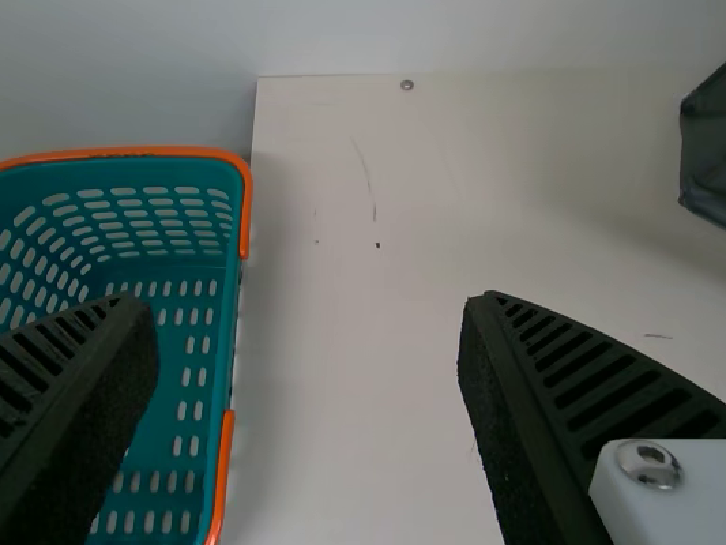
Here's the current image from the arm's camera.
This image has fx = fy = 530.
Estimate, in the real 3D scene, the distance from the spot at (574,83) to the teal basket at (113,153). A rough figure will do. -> 48 centimeters
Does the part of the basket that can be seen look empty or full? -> The visible part of the basket looks empty.
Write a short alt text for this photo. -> A robot gripper's dark, ribbed fingers above a scuffed white surface, with a teal, orange-rimmed basket on the left.
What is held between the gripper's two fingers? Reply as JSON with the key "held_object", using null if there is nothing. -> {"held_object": null}
